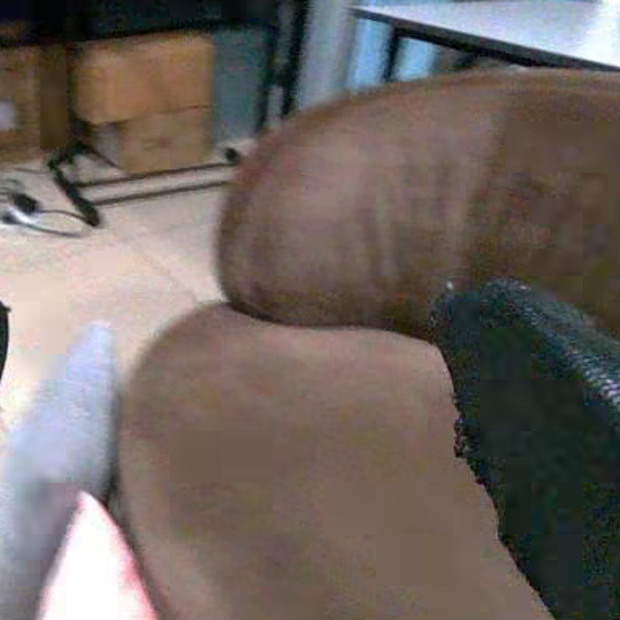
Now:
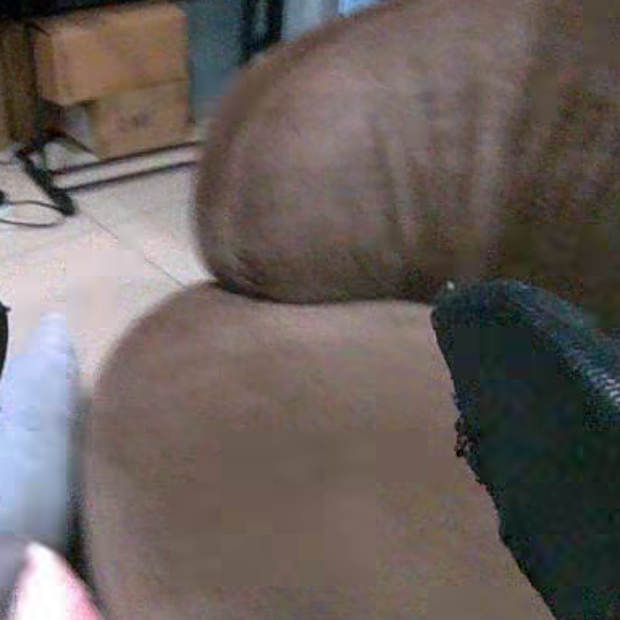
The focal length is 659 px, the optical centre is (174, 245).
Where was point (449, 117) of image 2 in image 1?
[426, 186]
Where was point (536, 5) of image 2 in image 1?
[500, 102]
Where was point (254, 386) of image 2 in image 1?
[255, 389]
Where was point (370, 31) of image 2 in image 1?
[368, 111]
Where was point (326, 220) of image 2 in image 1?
[322, 261]
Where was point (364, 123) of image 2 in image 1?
[357, 186]
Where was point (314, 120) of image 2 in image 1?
[317, 180]
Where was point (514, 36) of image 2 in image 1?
[482, 125]
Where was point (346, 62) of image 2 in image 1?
[346, 135]
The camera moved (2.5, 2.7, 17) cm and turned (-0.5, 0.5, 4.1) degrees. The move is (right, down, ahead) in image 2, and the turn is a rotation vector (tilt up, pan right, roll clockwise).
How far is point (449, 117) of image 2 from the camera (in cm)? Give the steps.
In image 1: (426, 186)
Lens distortion: small
Without the rotation = (426, 186) rotated by (0.5, -0.5, -4.1) degrees = (415, 163)
Disparity in y = 163 - 117 = 46 px
Pixels from centre = 163 - 245 = -82 px
Depth = (focal length * move down - pixels from centre * move ahead) / disparity = (659 * 2.7 - (-82) * 17) / 46 = (1779.3 - (-1394)) / 46 = 3173.3 / 46 = 69.0 cm
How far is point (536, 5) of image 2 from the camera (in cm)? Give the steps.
In image 1: (500, 102)
Lens distortion: small
Without the rotation = (500, 102) rotated by (0.5, -0.5, -4.1) degrees = (482, 74)
Disparity in y = 74 - 5 = 69 px
Pixels from centre = 74 - 245 = -171 px
Depth = (focal length * move down - pixels from centre * move ahead) / disparity = (659 * 2.7 - (-171) * 17) / 69 = (1779.3 - (-2907)) / 69 = 4686.3 / 69 = 67.9 cm
